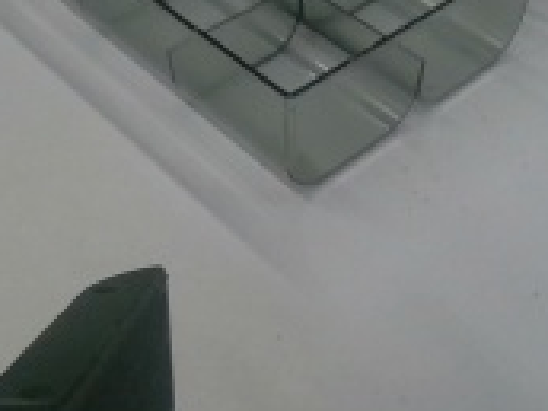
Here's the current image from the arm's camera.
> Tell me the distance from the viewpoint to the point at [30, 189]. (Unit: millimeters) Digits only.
237
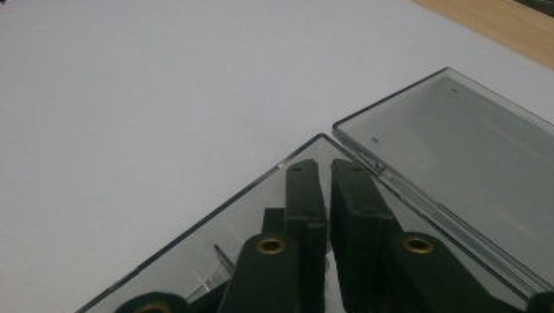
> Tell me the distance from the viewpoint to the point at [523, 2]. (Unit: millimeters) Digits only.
1478
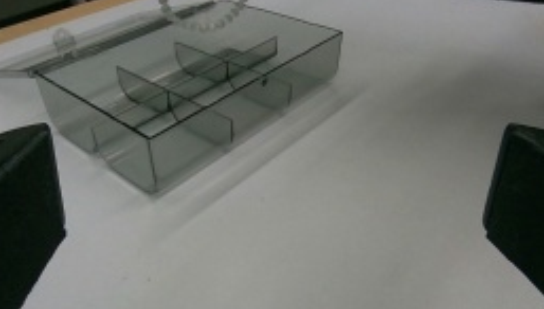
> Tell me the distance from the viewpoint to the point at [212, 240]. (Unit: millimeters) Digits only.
240
